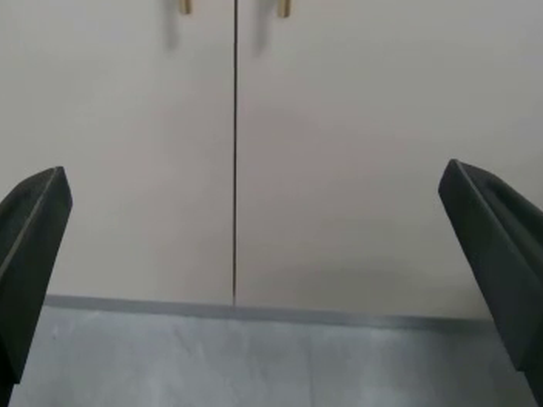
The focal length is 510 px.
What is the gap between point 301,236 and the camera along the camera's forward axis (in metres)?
0.59

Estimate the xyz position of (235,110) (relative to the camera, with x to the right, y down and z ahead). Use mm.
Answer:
(-37, -88, 471)

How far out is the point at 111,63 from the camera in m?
0.43

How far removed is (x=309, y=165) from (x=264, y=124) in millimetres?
69

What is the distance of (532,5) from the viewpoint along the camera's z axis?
41.0 centimetres

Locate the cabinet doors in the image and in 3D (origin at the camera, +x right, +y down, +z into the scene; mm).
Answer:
(37, 90), at (-224, -108, 452)

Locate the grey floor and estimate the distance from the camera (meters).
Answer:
(269, 383), 0.716 meters

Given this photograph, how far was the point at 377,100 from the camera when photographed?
0.47 metres

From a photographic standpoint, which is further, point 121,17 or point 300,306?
point 300,306

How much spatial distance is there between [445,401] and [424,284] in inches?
7.64

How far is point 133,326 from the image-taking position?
75.8 cm

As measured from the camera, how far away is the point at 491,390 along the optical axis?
29.06 inches

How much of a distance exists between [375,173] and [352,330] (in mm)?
349

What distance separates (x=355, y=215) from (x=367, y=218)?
0.050 ft

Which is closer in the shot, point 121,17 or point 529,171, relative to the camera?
point 121,17

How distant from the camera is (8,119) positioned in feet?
1.55

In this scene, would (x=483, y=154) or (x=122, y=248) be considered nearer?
(x=483, y=154)

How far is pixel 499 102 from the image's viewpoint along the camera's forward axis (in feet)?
1.54

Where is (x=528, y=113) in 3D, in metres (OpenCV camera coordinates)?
(0.232, -0.082, 0.478)
